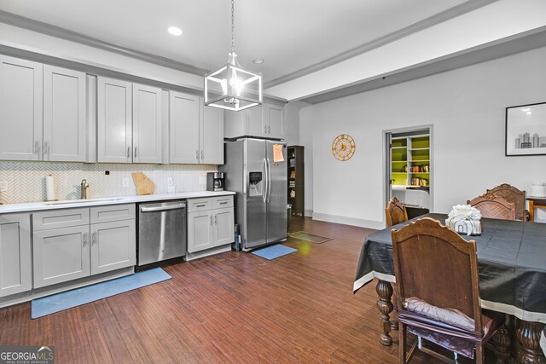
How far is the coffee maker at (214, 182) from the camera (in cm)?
455.7
